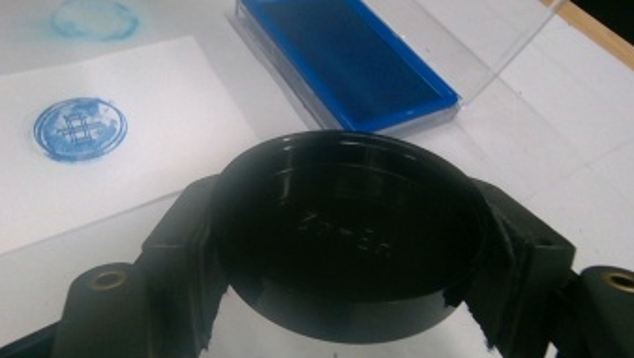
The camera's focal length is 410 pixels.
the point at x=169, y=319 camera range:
6.8 cm.
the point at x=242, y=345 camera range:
15.1 cm.
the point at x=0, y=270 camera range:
14.8 cm.
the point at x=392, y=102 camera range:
23.7 cm.
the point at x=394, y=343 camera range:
16.5 cm.
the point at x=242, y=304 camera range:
16.0 cm.
